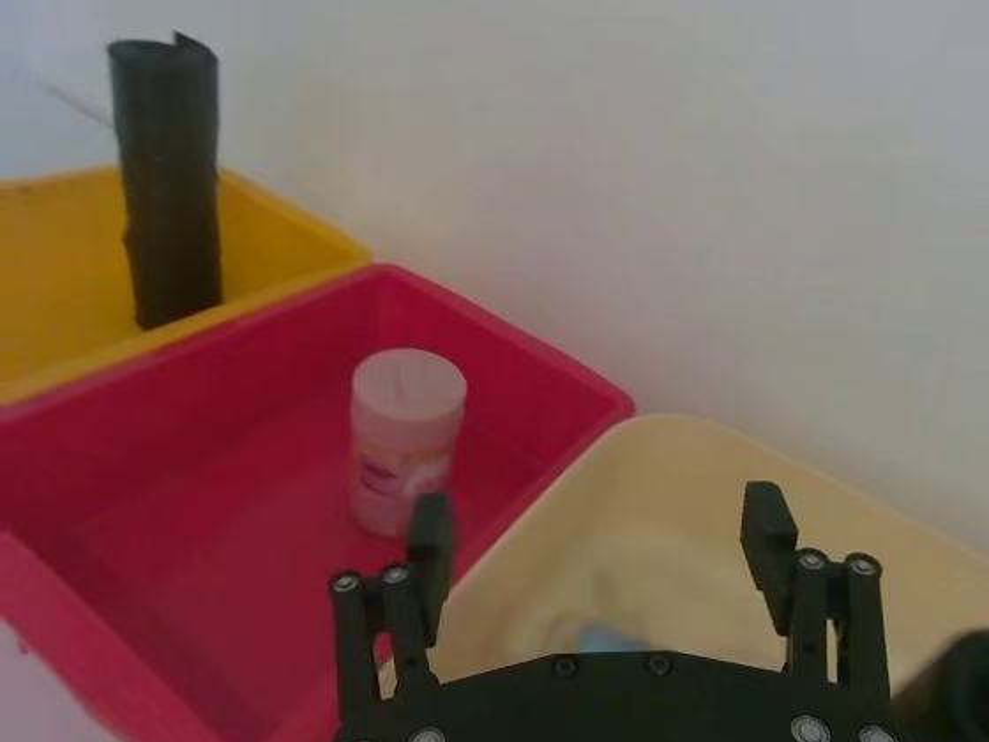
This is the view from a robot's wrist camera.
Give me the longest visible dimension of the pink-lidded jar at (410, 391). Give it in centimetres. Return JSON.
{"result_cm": 8.8}
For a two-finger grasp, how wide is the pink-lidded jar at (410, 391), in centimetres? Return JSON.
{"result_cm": 4.3}
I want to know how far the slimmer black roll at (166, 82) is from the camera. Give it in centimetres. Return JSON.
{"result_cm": 33.3}
